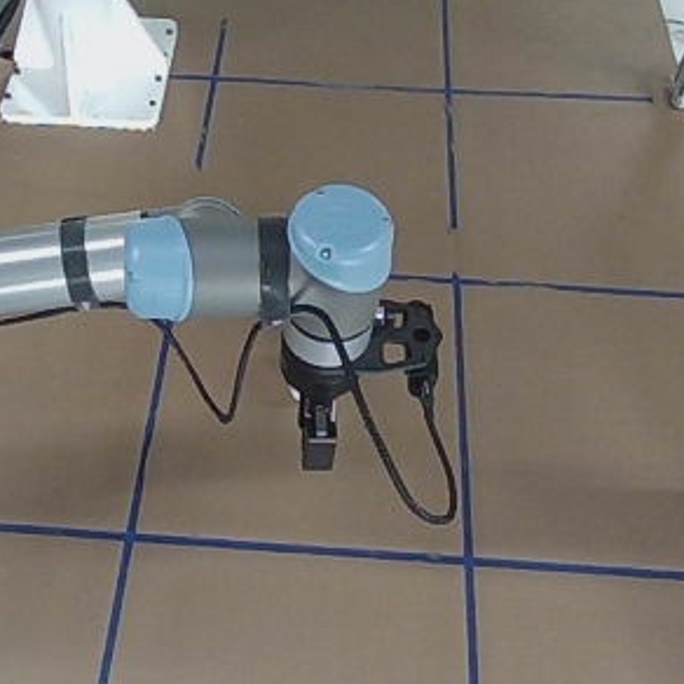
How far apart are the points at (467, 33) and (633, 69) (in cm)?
29.4
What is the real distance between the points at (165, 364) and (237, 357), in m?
0.097
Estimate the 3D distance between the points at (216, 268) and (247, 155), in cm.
79.7
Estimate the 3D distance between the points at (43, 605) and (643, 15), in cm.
140.2
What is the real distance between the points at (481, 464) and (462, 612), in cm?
18.4
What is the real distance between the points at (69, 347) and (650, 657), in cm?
80.0
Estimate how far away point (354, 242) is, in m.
0.600
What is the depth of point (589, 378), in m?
1.149
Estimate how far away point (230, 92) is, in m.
1.463
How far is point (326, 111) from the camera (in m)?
1.443
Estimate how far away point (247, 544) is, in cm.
101.9
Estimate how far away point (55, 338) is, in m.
1.185
